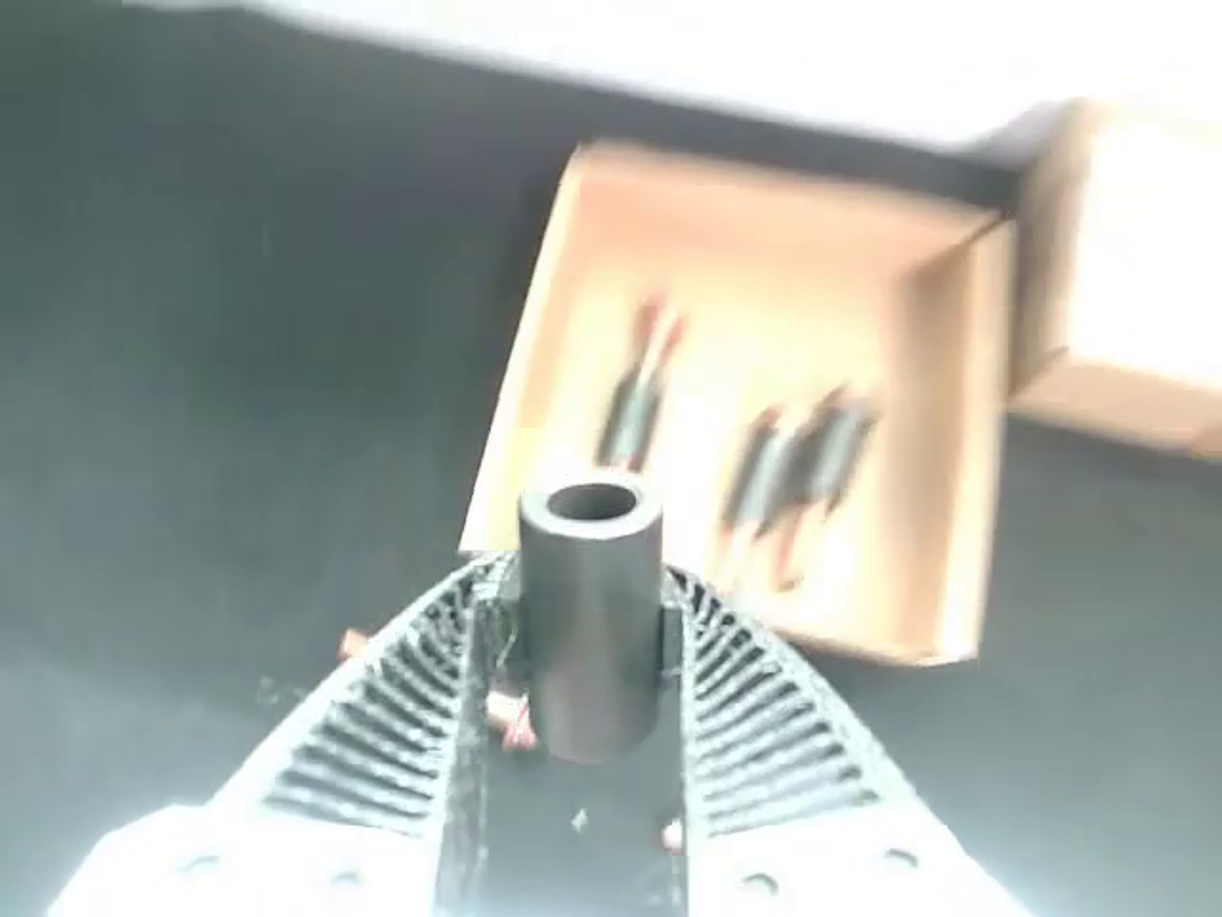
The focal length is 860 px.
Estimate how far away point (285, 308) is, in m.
0.349
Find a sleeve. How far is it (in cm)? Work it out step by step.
Location: (590, 650)
Endpoints: (590, 474), (590, 761)
Size in pixels = 761 − 474 = 287 px
Physical size ≈ 4.2 cm
Depth = focal length × physical size ÷ size in pixels = 860 × 4.2 ÷ 287 = 12.6 cm
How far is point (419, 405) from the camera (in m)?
0.350
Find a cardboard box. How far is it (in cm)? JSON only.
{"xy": [764, 188], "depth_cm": 30.9}
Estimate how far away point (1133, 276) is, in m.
0.299
